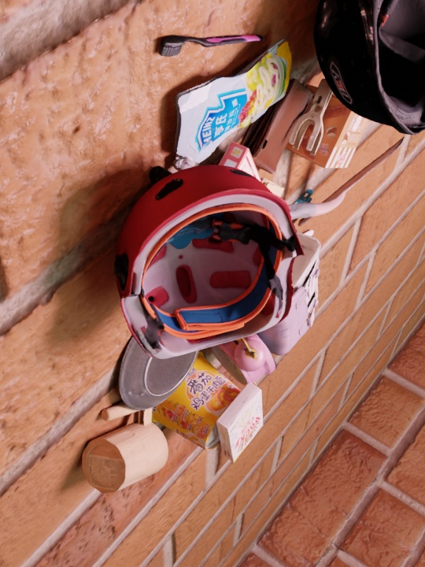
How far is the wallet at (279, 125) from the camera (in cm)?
95.9
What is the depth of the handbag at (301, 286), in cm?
116.2
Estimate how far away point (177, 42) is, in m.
0.74
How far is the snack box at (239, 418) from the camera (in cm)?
115.9
